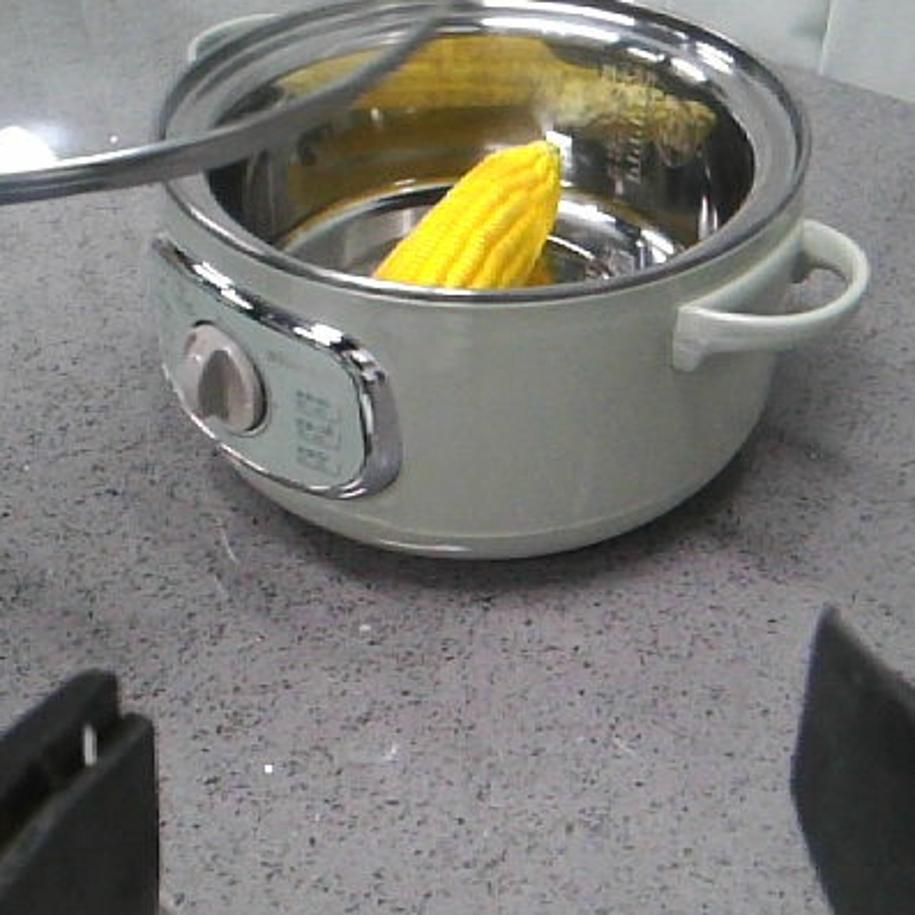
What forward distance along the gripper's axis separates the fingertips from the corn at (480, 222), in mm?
343 mm along the approach axis.
